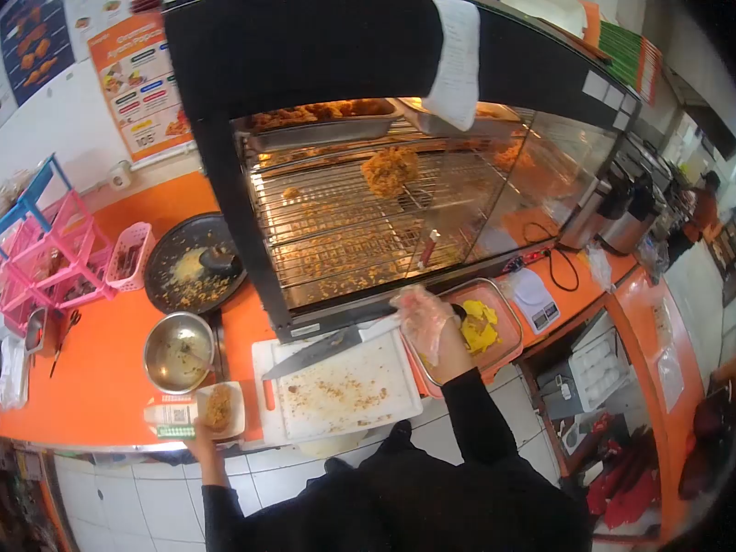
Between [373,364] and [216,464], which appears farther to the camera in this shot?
[373,364]

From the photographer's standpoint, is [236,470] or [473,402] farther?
[236,470]

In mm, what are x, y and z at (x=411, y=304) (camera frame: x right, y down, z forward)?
(75, 49, 480)

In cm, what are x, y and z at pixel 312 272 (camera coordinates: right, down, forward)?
(-11.8, -0.7, 59.1)

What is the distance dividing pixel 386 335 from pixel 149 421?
1.929 ft

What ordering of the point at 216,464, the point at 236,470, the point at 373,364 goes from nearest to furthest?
the point at 216,464, the point at 373,364, the point at 236,470

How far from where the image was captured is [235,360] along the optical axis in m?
0.589

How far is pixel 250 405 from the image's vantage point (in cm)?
53.9

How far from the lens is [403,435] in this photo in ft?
4.147

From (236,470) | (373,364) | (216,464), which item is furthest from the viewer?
(236,470)

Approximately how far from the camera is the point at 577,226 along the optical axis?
31.68 inches

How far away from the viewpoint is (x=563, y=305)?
792 mm

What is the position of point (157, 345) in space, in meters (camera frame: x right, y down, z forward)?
(-0.531, 0.180, 0.558)

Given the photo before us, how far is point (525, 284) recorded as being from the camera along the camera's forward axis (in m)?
0.744

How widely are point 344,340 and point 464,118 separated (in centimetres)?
52.4

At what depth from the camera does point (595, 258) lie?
0.853 meters

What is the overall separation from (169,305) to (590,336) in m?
1.784

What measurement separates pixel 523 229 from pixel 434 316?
2.095 feet

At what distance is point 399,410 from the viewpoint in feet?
1.850

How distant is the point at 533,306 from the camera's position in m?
0.714

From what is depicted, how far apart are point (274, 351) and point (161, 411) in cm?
30.9

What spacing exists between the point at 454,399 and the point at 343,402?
9.86 inches
